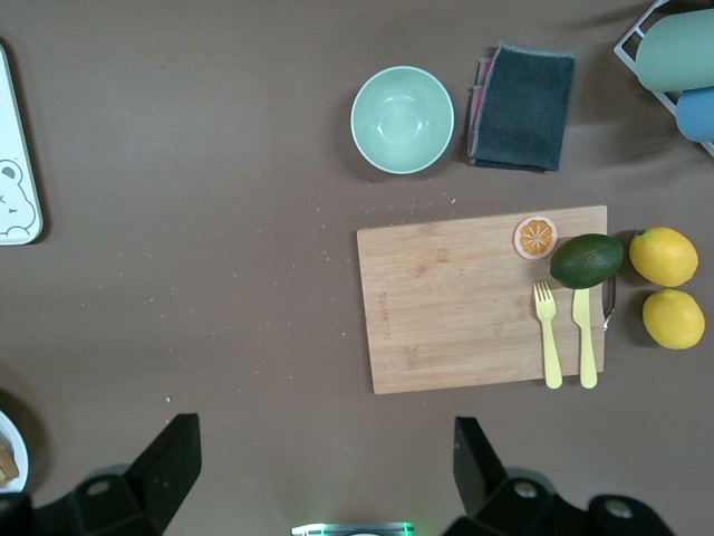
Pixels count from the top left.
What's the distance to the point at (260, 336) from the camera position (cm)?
Roughly 61.7 cm.
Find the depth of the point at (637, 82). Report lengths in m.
Roughly 0.536 m from the viewpoint.
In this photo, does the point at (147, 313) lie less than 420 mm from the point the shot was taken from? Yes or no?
no
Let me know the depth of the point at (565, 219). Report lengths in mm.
Roughly 561 mm.
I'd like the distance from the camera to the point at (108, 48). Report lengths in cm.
Roughly 53.8 cm.
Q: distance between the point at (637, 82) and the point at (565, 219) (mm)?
My estimate is 189 mm.
